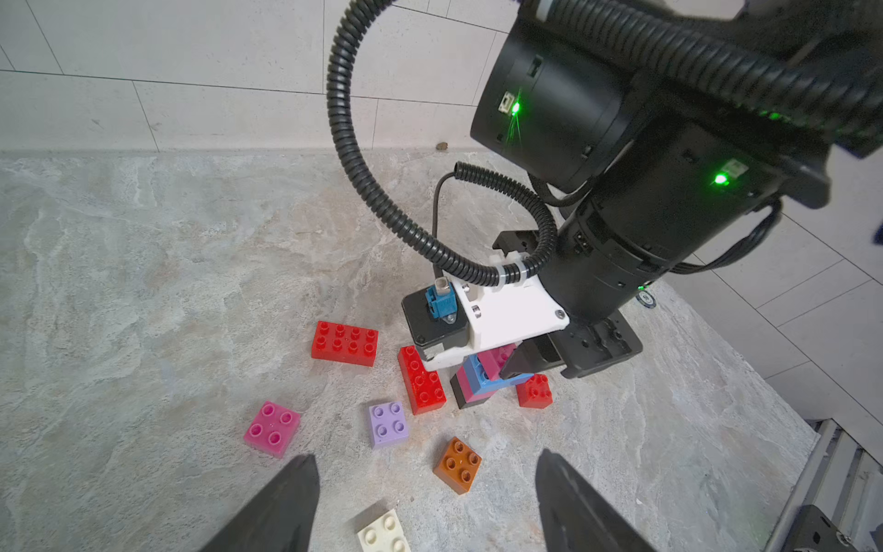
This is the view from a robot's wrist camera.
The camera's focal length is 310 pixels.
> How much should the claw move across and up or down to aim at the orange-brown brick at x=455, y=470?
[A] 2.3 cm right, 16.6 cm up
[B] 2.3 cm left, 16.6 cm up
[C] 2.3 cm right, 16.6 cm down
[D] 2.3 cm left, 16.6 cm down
C
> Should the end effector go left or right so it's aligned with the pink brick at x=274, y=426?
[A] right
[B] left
B
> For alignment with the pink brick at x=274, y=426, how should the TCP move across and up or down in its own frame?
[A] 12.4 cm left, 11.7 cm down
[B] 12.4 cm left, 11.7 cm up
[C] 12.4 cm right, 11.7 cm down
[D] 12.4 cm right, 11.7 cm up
A
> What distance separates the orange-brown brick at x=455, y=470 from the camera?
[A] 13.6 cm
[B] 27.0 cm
B
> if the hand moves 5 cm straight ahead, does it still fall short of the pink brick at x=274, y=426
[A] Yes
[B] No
A
